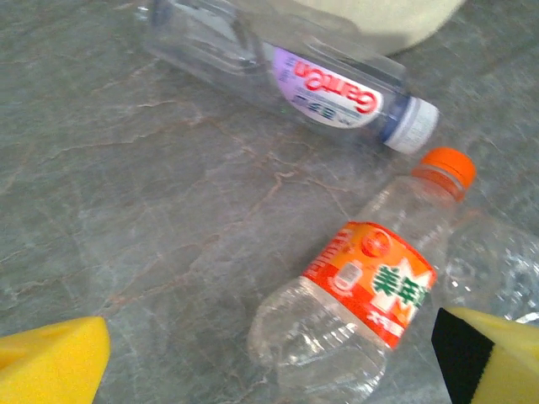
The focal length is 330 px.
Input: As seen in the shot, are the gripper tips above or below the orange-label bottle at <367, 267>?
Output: below
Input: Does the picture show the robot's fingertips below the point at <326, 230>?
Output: yes
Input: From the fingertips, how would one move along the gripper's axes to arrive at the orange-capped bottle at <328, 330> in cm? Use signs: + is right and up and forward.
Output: 2.7, -4.6, 4.1
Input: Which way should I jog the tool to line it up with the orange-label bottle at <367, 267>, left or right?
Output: right
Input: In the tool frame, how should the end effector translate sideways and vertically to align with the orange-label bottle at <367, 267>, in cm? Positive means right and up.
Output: 4.5, -2.0
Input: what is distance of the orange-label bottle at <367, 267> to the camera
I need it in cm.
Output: 15.1
